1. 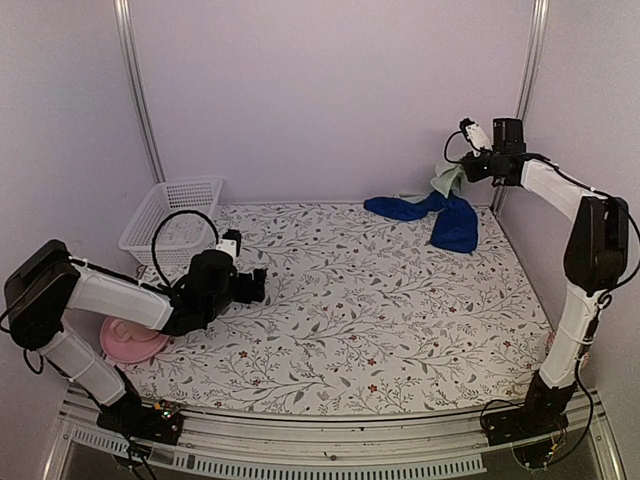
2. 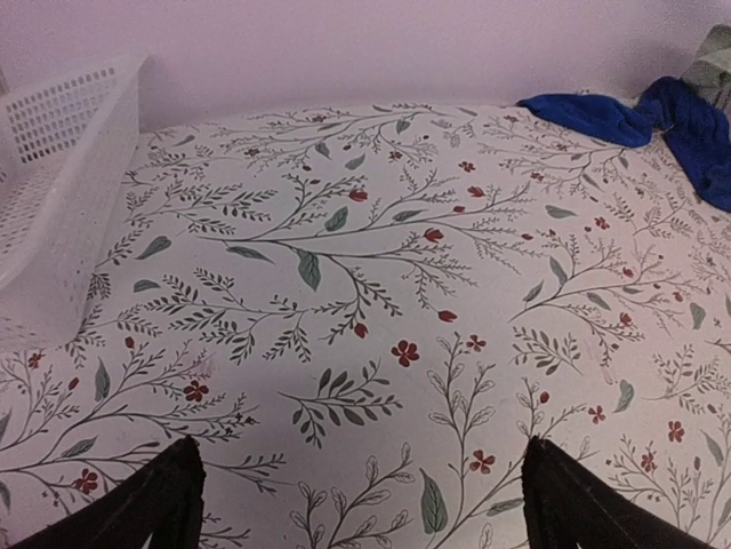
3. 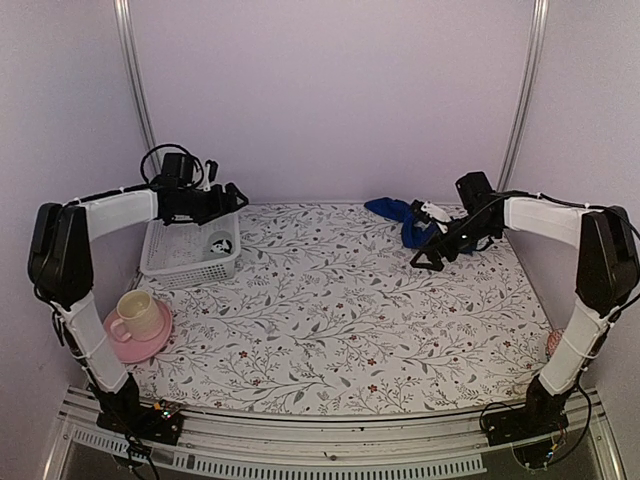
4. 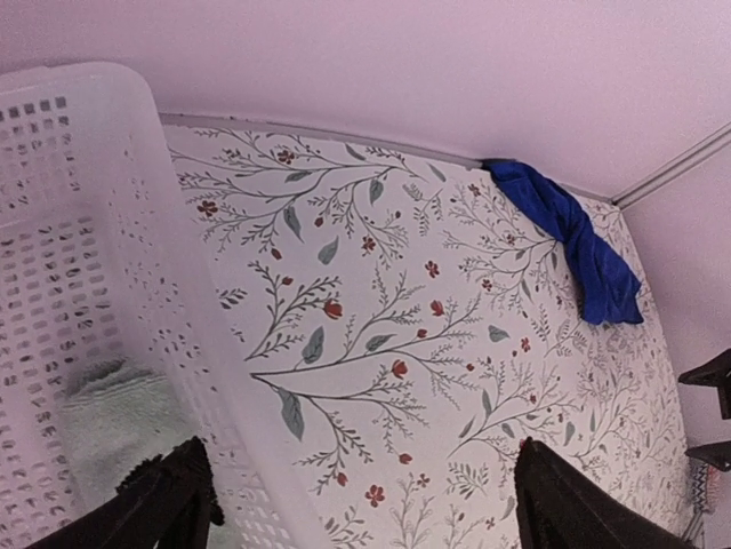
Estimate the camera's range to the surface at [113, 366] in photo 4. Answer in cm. 20.7
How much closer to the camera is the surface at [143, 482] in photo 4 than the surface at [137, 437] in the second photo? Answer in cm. 11.8
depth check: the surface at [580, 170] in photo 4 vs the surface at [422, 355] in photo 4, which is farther surface at [580, 170] in photo 4
